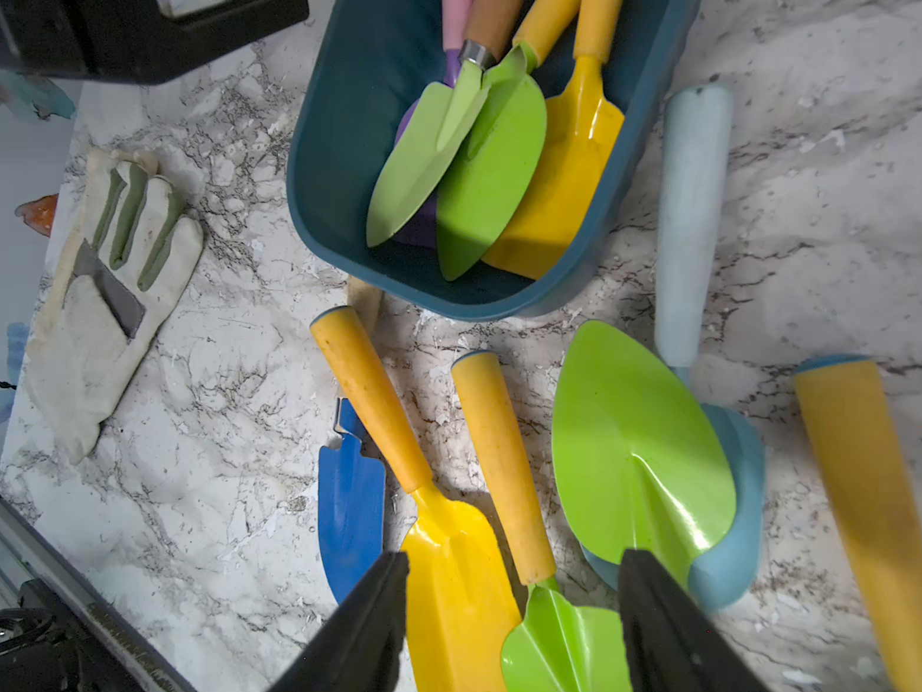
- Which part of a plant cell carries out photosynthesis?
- The chloroplast carries out photosynthesis.
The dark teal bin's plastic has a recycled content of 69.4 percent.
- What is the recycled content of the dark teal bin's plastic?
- It is 69.4 percent.
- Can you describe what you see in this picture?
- Colorful hand trowels lie on a marble-patterned surface beside a dark teal bin holding more of them, with a pale glove off to the left.
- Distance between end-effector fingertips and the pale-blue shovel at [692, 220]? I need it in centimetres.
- It measures 13.6 centimetres.
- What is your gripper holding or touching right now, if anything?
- It doesn't appear to be holding anything; its fingers are open above the trowels.
